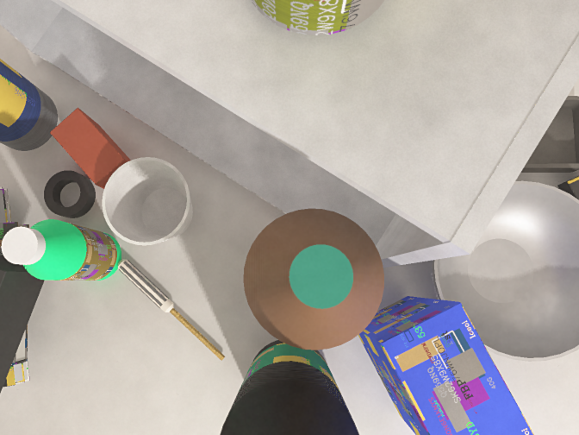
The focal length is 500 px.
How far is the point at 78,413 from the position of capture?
52.4 centimetres

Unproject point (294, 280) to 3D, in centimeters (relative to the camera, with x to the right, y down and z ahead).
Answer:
(0.2, 3.0, 23.4)

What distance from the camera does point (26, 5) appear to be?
0.52 meters

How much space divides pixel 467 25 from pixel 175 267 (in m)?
0.39

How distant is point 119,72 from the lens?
0.56m

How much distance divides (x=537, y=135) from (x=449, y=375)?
0.627ft

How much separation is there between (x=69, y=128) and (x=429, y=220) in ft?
1.31

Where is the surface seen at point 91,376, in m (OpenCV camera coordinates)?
(-0.216, 0.174, 0.529)

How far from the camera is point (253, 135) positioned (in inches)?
21.74

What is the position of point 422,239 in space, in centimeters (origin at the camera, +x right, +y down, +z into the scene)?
(8.4, 1.4, 32.2)

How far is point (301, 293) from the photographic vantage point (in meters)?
0.23

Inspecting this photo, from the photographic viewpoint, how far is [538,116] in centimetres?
26.1

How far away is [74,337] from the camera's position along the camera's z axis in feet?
1.75

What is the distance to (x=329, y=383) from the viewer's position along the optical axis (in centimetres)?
34.9

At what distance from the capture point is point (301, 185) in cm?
54.5
